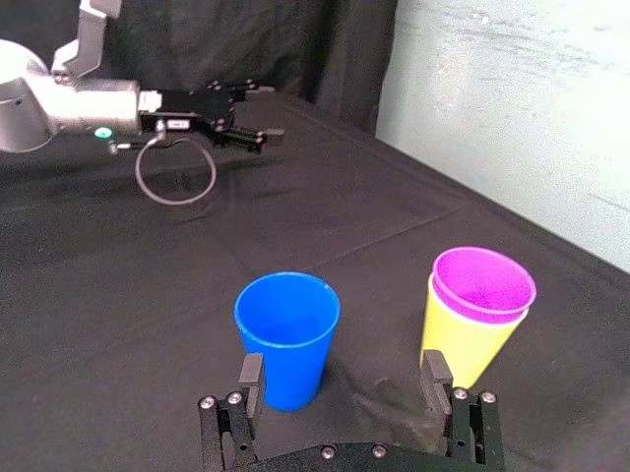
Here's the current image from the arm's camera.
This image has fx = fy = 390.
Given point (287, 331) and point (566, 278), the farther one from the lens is point (566, 278).
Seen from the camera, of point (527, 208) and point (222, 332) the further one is point (527, 208).
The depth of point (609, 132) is 605 millimeters.
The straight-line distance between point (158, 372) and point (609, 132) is 713 millimeters.
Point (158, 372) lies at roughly 289 millimeters from the camera.
